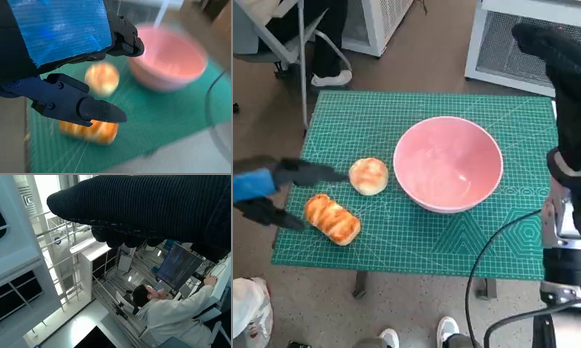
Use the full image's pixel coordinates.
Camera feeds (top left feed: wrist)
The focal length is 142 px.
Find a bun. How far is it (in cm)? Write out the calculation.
Pixel: (101, 78)
Edges: (86, 70), (117, 86)
Size in the image = √((117 - 86)² + (86 - 70)²) = 35 px
True size ≈ 7.8 cm
Distance = focal length × true size / size in the image = 142 × 7.8 / 35 = 31.6 cm
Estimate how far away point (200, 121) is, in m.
0.338
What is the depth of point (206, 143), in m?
0.308
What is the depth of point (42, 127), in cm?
26.8
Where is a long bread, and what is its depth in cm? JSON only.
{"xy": [90, 131], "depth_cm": 23.6}
